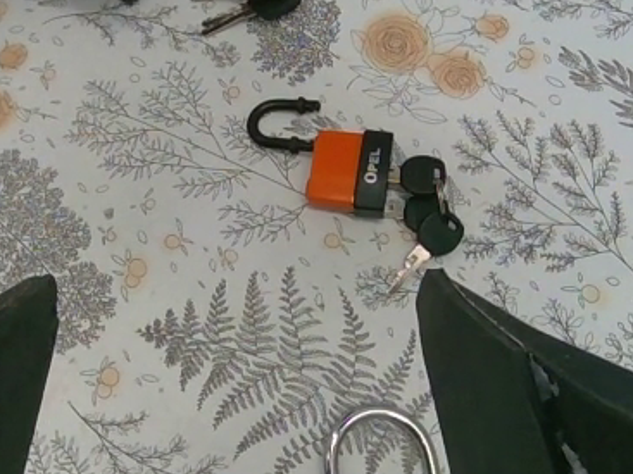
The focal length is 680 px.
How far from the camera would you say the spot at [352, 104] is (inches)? Its depth is about 15.5 in.
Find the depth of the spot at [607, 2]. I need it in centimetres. Depth: 41.0 cm.
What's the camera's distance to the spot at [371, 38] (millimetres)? Its depth is about 405 mm.
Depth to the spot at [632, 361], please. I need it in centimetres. Depth: 35.6 cm.
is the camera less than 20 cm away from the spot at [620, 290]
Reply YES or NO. NO
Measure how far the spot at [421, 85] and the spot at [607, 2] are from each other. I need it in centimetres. Around 12.2 cm.
